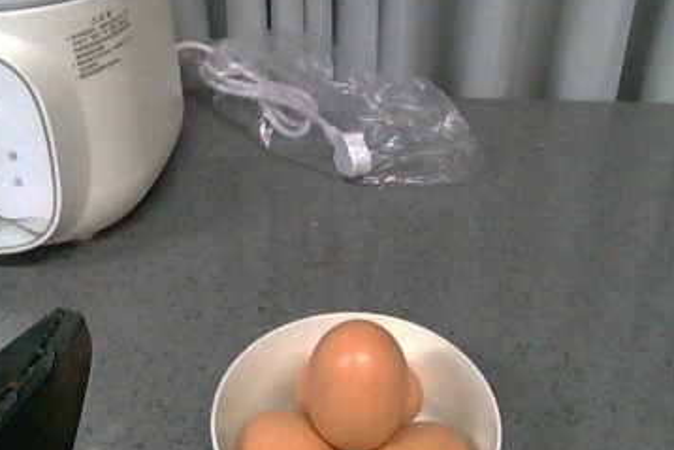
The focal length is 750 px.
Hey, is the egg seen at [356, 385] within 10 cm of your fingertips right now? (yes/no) No.
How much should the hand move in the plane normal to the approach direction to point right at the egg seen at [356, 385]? 0.6 cm right, then 15.0 cm down.
